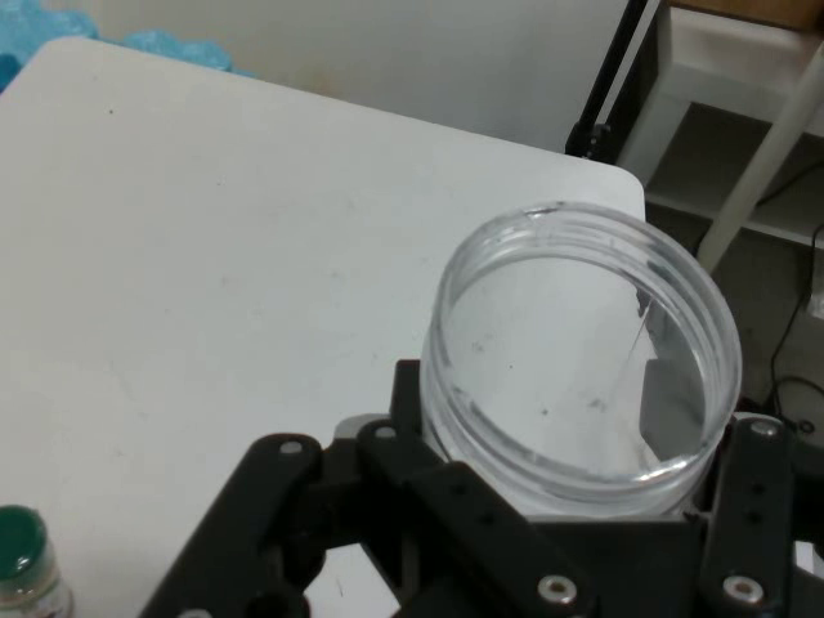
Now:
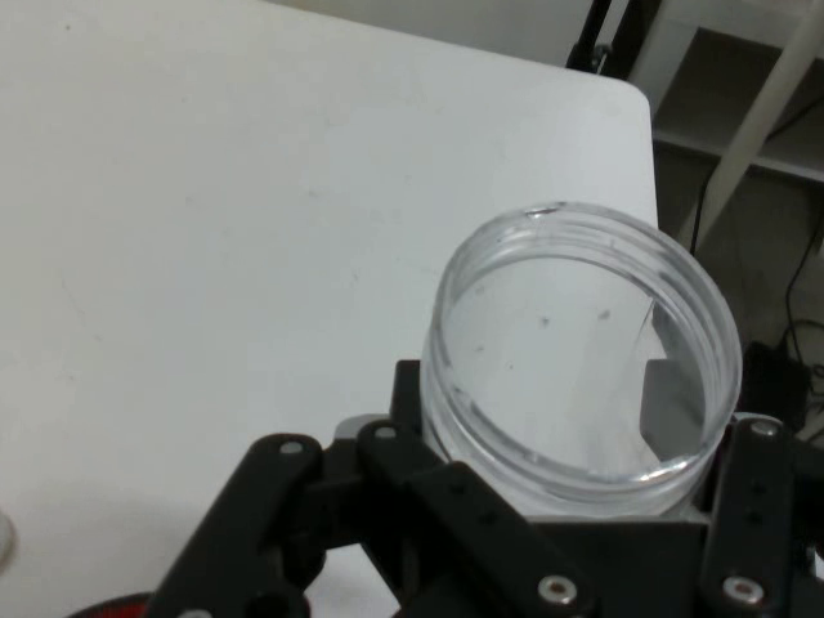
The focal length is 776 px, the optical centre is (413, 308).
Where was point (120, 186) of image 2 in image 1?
[157, 263]
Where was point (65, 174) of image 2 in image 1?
[107, 251]
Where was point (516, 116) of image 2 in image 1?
[520, 199]
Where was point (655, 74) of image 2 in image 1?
[650, 144]
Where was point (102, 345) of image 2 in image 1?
[141, 415]
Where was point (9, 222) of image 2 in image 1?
[57, 296]
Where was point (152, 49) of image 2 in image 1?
[187, 131]
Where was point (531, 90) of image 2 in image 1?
[533, 174]
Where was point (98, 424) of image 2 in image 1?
[137, 490]
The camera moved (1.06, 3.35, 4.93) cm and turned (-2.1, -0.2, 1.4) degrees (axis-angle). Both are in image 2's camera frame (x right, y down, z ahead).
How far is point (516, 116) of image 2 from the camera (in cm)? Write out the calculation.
Same point in image 1: (520, 199)
Lens distortion: small
Without the rotation = (520, 199) rotated by (2.1, 0.2, -1.4) degrees = (520, 167)
Parallax in y = 167 - 116 = 51 px
Pixels from centre = 167 - 308 = -141 px
Depth = (focal length * move down - pixels from centre * move ahead) / parallax = (776 * 3.35 - (-141) * 4.93) / 51 = (2599.6 - (-695.13)) / 51 = 3294.73 / 51 = 64.6 cm
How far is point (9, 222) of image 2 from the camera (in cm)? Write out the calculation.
Same point in image 1: (57, 296)
Lens distortion: small
Without the rotation = (57, 296) rotated by (2.1, 0.2, -1.4) degrees = (59, 276)
Parallax in y = 276 - 222 = 54 px
Pixels from centre = 276 - 308 = -32 px
Depth = (focal length * move down - pixels from centre * move ahead) / parallax = (776 * 3.35 - (-32) * 4.93) / 54 = (2599.6 - (-157.76)) / 54 = 2757.36 / 54 = 51.1 cm
